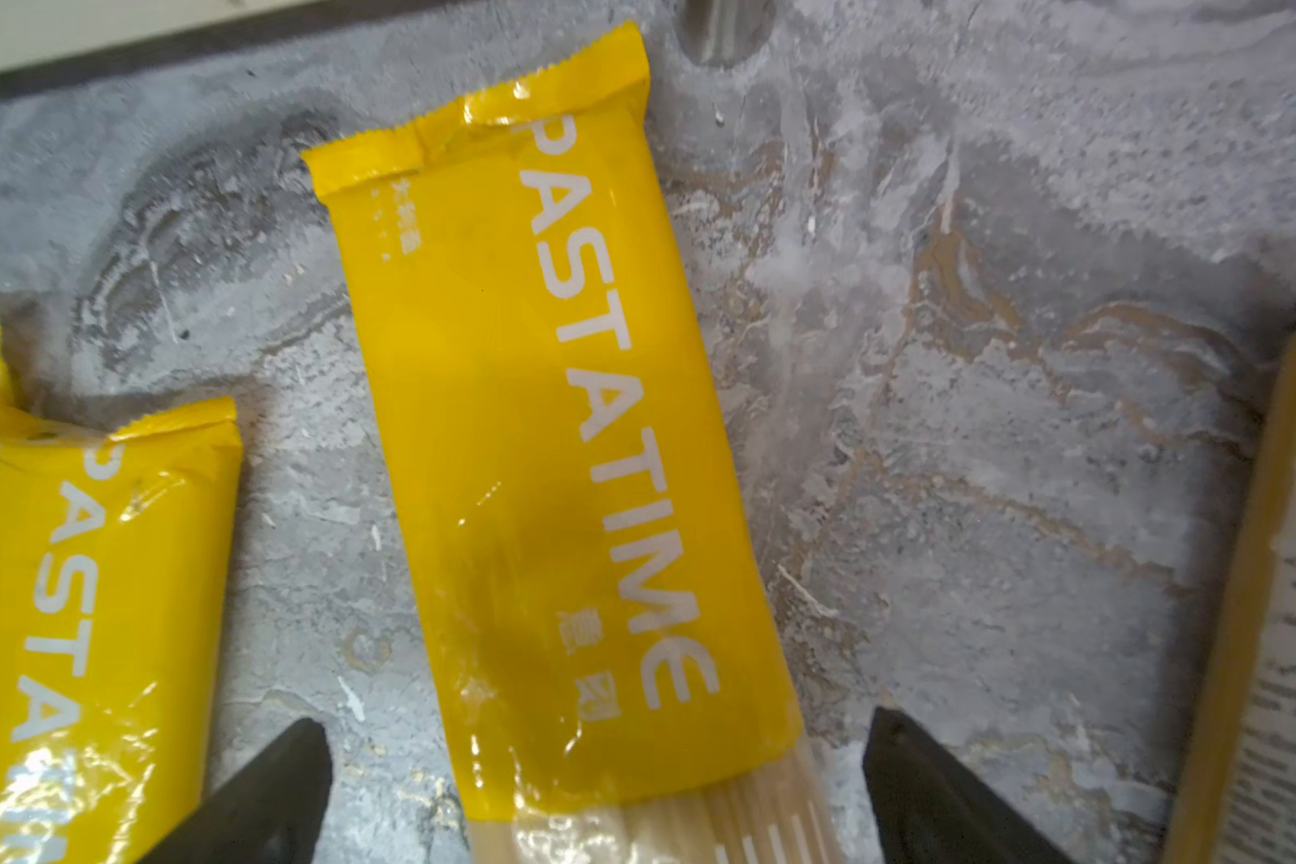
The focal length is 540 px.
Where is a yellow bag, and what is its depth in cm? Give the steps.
Position in the image: (603, 643)
Edge pixels: (472, 95), (642, 798)
Size in the image = sqrt((642 - 472)^2 + (798 - 95)^2) = 723 px
True size: about 15.6 cm
Depth = focal length * true size / size in the image = 540 * 15.6 / 723 = 11.7 cm
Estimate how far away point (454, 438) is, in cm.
12.3
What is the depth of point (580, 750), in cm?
11.2
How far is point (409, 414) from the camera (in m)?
0.126
